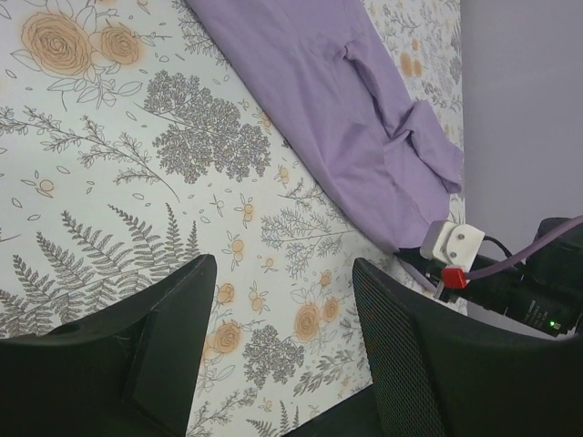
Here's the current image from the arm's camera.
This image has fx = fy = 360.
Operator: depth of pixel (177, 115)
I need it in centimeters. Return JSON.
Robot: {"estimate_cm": 28.7}
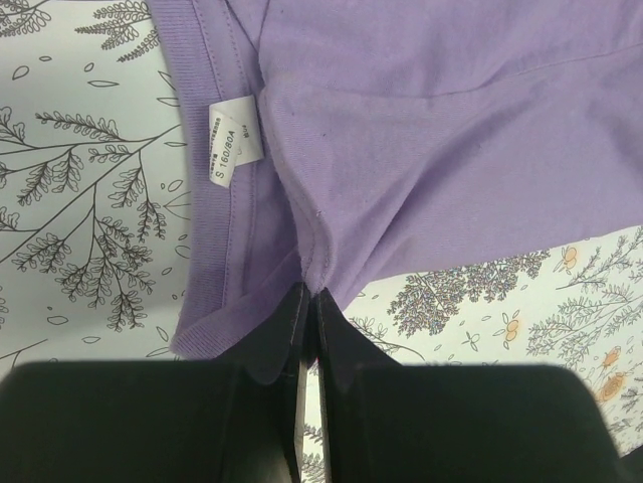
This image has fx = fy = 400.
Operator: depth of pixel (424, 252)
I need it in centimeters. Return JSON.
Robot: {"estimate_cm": 19.1}
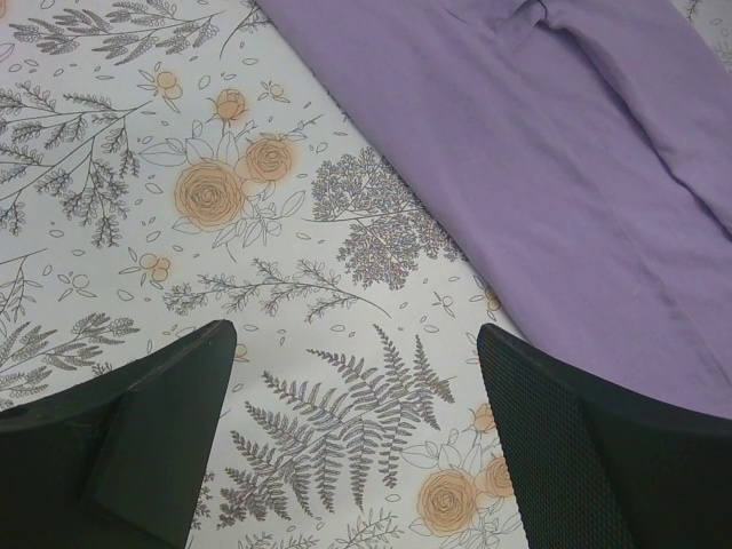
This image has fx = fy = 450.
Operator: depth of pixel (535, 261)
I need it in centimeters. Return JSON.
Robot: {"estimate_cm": 29.9}
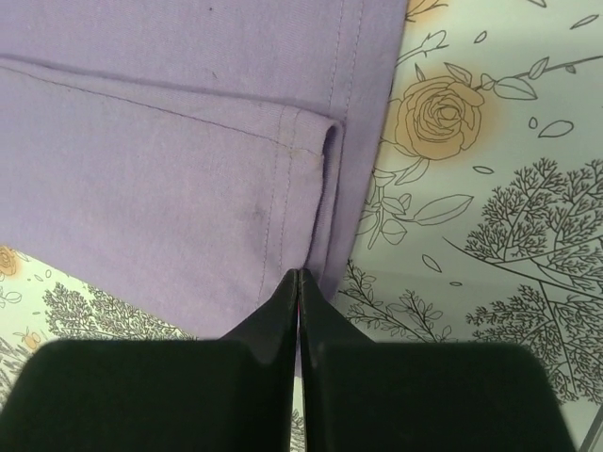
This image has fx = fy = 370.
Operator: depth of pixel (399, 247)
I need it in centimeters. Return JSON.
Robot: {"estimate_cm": 13.7}
